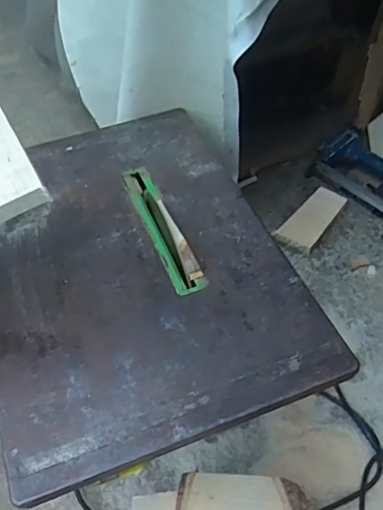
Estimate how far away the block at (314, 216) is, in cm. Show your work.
Opposite edges: (332, 190), (288, 247)
Real size ≈ 13.2 cm
Apparent size = √((332 - 288)² + (247 - 190)²) = 72 px
Focal length ≈ 500 px
Distance = focal length × real size / apparent size = 500 × 13.2 / 72 = 91.7 cm
